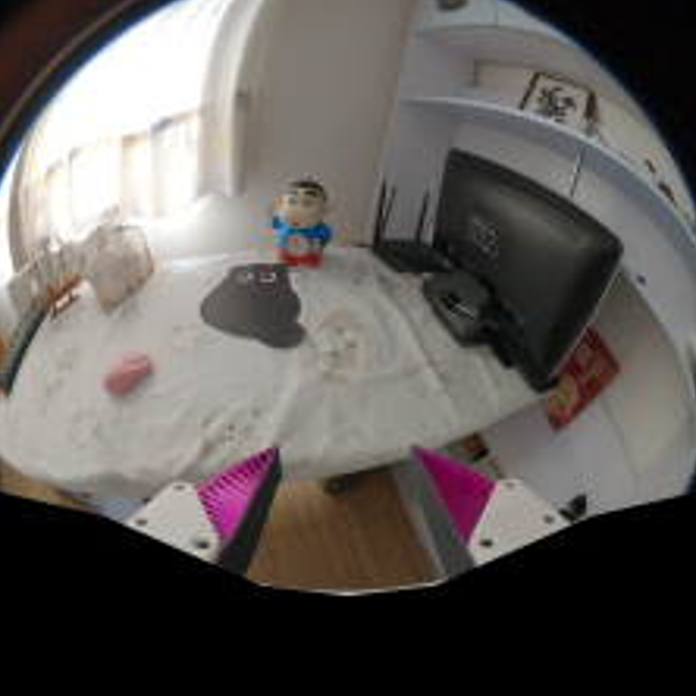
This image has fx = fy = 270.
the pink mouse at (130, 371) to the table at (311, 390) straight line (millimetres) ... 323
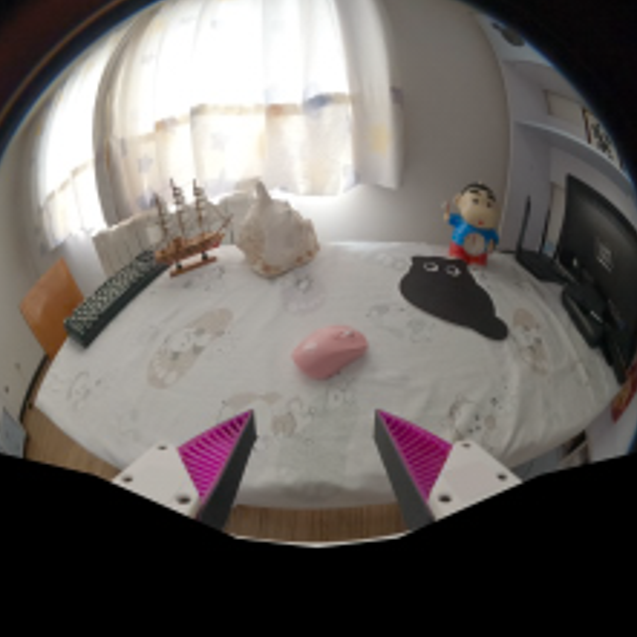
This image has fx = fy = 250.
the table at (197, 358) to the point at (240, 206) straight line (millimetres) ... 594
